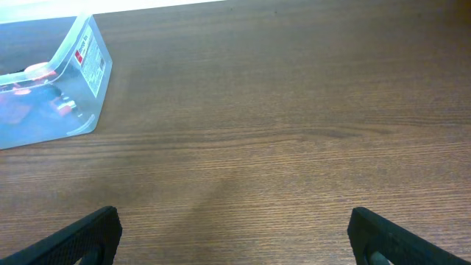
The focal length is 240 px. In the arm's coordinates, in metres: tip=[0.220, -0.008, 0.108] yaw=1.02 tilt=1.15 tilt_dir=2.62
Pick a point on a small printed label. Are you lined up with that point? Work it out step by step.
Small printed label: at (87, 51)
Spot straight below the gripper: below the image
Gap right in the image ≈ -0.187 m
Gap up in the image ≈ 0.228 m
Image right, in the arm's axes = (cos(yaw), sin(yaw)) = (cos(1.02), sin(1.02)) = (0.523, 0.852)
Image up, in the arm's axes = (-sin(yaw), cos(yaw)) = (-0.852, 0.523)
Move = gap right × image right + gap up × image up = -0.187 × (0.523, 0.852) + 0.228 × (-0.852, 0.523) = (-0.292, -0.040) m
Goal = tip + move = (0.220, -0.008) + (-0.292, -0.040) = (-0.072, -0.048) m
Distance to move = √((-0.292)² + (-0.040)²) = 0.295 m
Lined up (within 0.02 m)? 0.295 ≥ 0.02, so no
